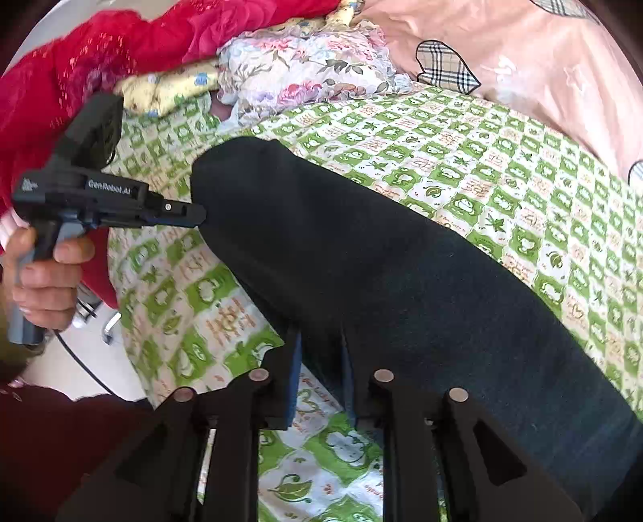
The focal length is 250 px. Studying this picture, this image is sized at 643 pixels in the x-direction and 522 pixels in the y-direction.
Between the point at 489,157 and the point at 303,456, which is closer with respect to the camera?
the point at 303,456

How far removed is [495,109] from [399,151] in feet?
0.88

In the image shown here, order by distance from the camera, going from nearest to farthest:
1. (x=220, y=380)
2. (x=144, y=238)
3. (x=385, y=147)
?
(x=220, y=380) < (x=144, y=238) < (x=385, y=147)

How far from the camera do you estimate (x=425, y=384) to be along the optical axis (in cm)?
11.5

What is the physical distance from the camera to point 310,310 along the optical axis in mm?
147

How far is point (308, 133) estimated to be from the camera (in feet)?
1.15

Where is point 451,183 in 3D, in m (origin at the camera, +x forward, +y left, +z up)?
(0.250, -0.155, 0.096)

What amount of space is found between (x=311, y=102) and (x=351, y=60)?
0.15m

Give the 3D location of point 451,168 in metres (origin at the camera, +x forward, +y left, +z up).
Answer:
(0.266, -0.169, 0.122)

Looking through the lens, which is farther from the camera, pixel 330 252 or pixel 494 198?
pixel 494 198

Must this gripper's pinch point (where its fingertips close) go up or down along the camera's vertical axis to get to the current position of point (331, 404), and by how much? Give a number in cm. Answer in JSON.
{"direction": "down", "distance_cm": 4.6}

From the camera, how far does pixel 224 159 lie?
24.1 cm

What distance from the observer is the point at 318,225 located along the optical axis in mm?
189

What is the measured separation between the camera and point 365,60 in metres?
0.42

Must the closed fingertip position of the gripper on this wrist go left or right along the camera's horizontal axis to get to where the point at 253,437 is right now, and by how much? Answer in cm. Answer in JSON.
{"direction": "left", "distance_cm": 1.9}

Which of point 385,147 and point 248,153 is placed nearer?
point 248,153

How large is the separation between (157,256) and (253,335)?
16.1cm

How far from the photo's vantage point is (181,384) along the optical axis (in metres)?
0.15

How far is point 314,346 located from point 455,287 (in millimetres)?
96

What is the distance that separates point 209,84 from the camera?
37.3 cm

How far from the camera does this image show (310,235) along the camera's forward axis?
185mm

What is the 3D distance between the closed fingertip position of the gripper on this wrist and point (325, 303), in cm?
2.5

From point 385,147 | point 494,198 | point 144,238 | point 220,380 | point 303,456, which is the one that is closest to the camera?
point 303,456

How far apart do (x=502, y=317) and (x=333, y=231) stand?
0.14m

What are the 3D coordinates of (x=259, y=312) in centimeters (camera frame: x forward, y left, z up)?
(17.6, 4.4, -3.5)

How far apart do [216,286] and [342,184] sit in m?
0.14

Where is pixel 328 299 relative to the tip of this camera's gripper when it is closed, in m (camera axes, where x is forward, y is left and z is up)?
(0.023, -0.005, 0.015)
